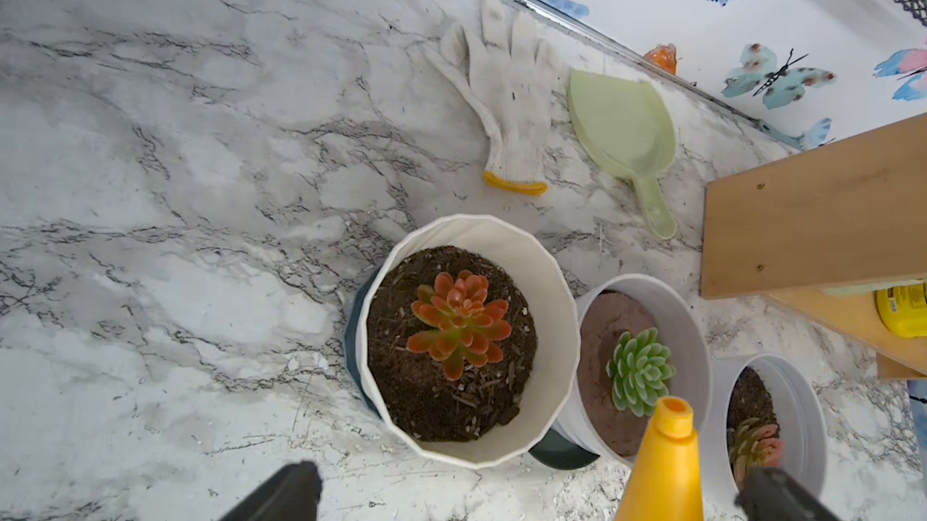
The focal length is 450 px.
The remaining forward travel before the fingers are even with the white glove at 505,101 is 16 inches.
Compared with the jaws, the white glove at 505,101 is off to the left.
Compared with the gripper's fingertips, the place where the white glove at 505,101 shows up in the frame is higher.
